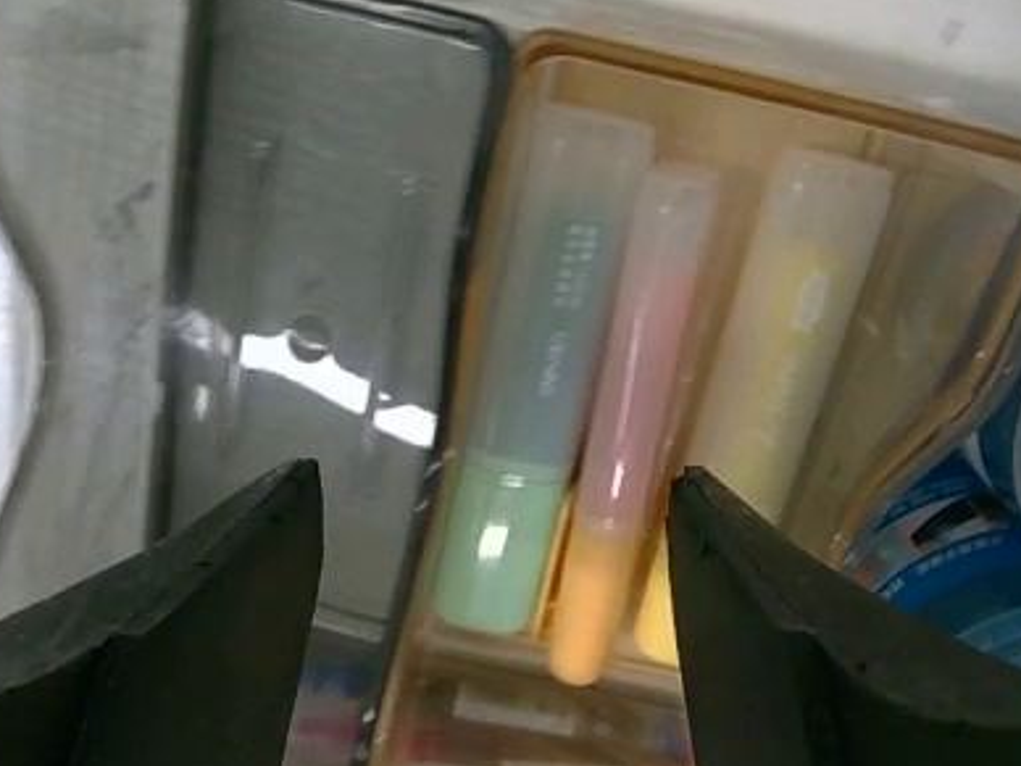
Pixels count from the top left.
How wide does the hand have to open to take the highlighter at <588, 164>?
around 2.3 cm

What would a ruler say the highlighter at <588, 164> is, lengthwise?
around 11.4 cm

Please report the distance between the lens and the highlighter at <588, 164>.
around 20.2 cm

